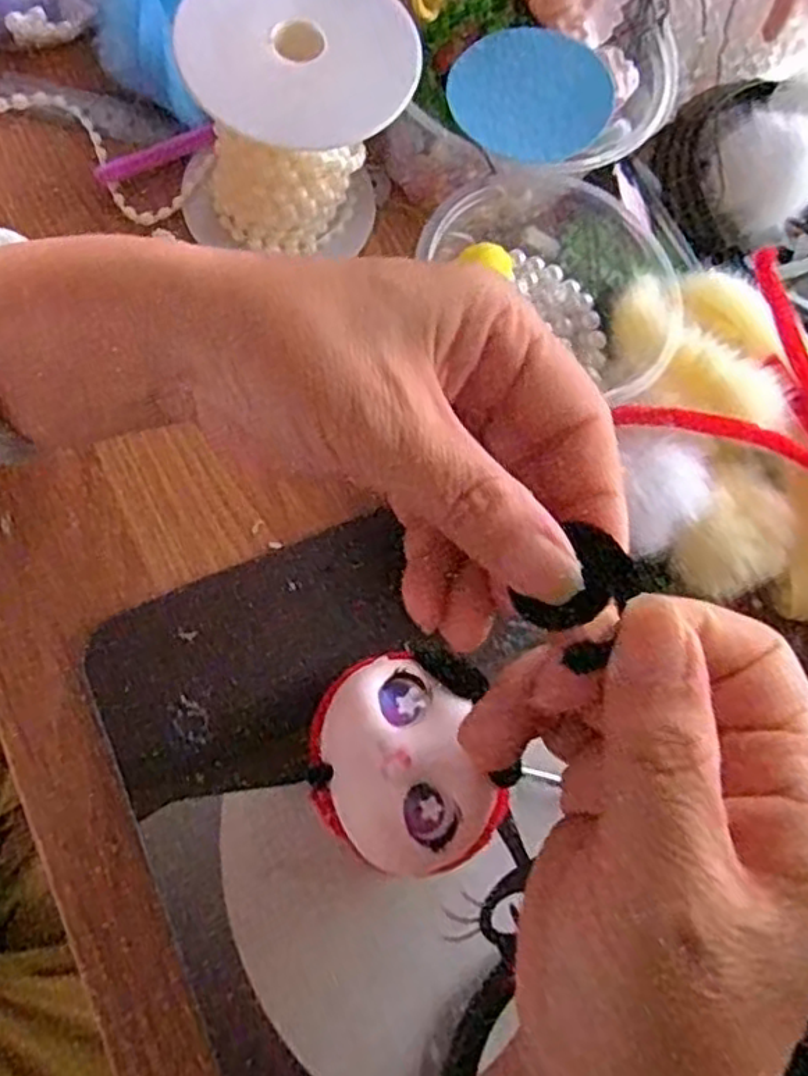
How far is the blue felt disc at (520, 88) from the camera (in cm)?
29.7
